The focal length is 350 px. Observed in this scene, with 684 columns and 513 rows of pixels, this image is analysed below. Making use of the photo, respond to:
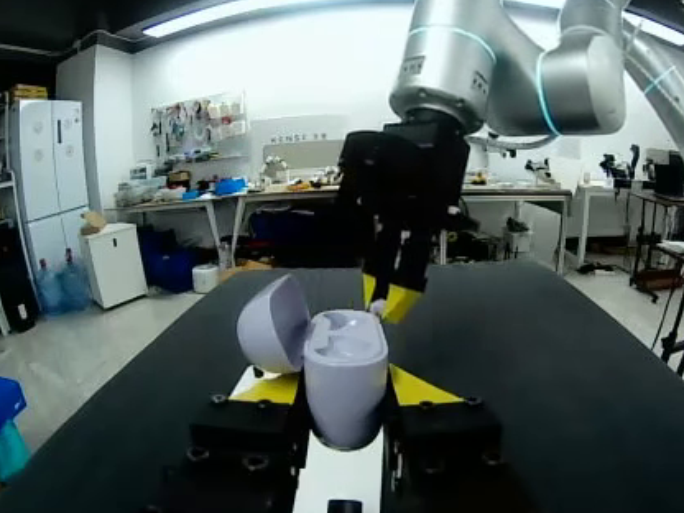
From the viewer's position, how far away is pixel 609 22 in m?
0.244

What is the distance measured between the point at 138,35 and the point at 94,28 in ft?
1.879

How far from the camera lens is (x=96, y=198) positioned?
2837 mm

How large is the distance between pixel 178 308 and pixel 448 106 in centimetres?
253.7

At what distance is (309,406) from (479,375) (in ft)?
1.025

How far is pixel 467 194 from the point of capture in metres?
2.154

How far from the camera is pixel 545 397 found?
0.295 m

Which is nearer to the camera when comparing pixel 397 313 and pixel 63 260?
pixel 397 313

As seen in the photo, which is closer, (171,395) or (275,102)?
(171,395)

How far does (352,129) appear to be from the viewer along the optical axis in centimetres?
299.0

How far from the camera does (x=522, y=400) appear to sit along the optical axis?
0.299 m

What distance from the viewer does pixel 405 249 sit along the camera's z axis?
29.6 centimetres

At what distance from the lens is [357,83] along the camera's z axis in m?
2.875

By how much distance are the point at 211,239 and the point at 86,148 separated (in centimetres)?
170.6

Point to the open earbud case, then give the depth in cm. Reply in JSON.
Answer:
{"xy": [346, 372], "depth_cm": 9.3}

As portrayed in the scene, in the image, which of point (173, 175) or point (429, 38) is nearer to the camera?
point (429, 38)

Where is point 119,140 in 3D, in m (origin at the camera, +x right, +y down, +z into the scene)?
(-2.425, -1.215, 3.045)

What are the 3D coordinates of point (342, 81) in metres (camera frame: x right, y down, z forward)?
(0.000, -1.596, 2.890)
